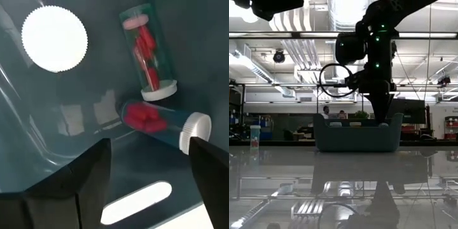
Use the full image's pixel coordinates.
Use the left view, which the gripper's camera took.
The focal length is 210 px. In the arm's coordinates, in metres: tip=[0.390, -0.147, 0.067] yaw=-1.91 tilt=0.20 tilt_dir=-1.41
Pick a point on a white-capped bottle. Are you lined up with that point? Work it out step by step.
White-capped bottle: pixel (55, 38)
Spot straight below the gripper: (139, 125)
Offset right in the picture ≈ -0.046 m
Offset up in the picture ≈ 0.054 m
Picture right, in the arm's axes = (cos(yaw), sin(yaw)) = (cos(-1.91), sin(-1.91)) = (-0.333, -0.943)
Picture up, in the arm's axes = (-sin(yaw), cos(yaw)) = (0.943, -0.333)
Move = offset right · picture right + offset up · picture up = -0.046 · (-0.333, -0.943) + 0.054 · (0.943, -0.333) = (0.066, 0.025) m
New position = tip + move = (0.390, -0.147) + (0.066, 0.025) = (0.456, -0.122) m
Distance to move = √(0.066² + 0.025²) = 0.071 m
Lined up (within 0.02 m)? 0.071 ≥ 0.02, so no
